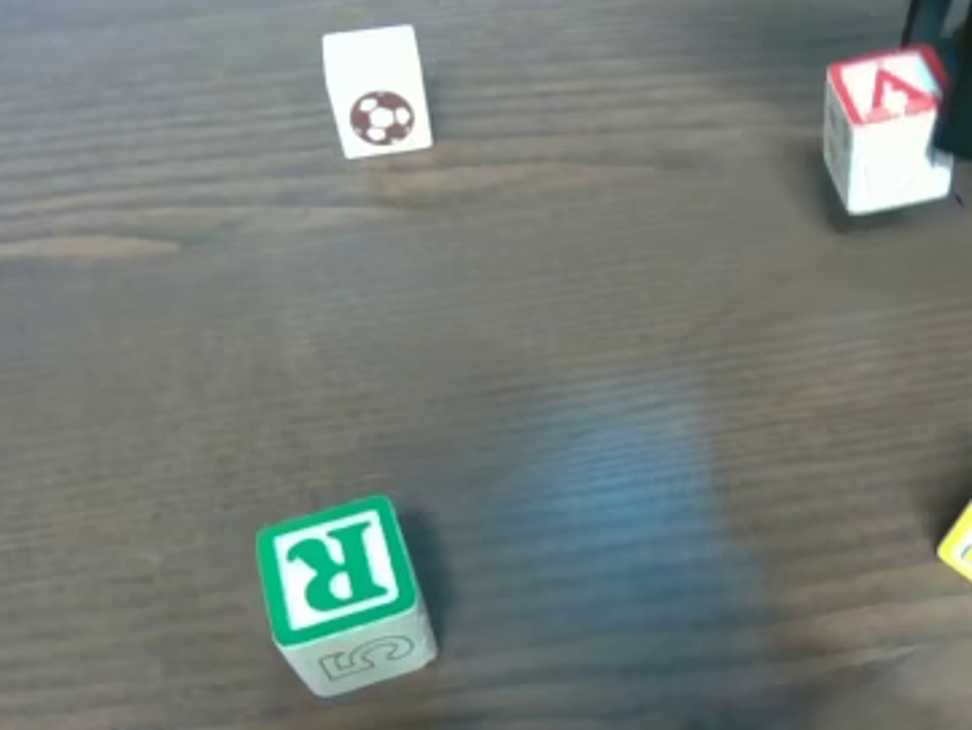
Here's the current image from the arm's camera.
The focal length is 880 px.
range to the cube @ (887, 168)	25.2cm
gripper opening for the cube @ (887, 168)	3.0cm
